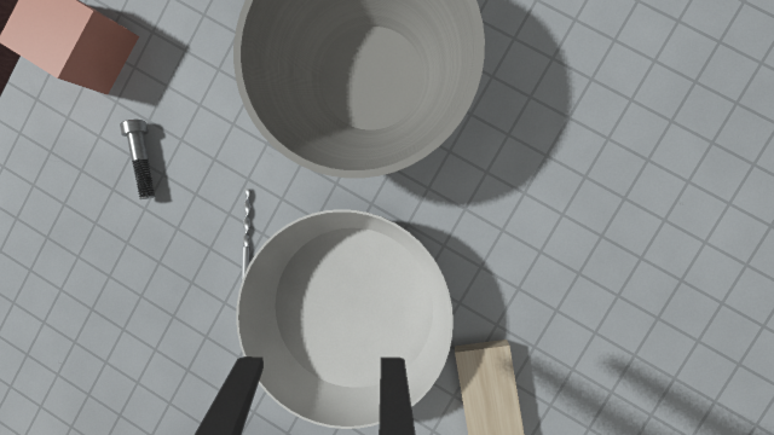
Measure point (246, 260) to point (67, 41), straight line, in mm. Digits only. 127
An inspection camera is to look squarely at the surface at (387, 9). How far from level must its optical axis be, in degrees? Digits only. 31
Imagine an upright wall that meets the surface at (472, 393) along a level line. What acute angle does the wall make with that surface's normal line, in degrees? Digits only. 0
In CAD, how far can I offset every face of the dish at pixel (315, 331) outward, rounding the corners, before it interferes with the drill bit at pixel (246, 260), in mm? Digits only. 13
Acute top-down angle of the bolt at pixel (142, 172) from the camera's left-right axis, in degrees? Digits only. 79
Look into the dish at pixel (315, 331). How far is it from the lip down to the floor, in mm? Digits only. 26
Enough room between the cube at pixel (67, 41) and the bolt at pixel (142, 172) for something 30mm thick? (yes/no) No
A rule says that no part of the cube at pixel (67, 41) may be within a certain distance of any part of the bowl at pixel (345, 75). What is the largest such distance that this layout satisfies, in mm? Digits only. 75
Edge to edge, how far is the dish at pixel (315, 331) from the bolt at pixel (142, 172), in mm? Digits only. 69
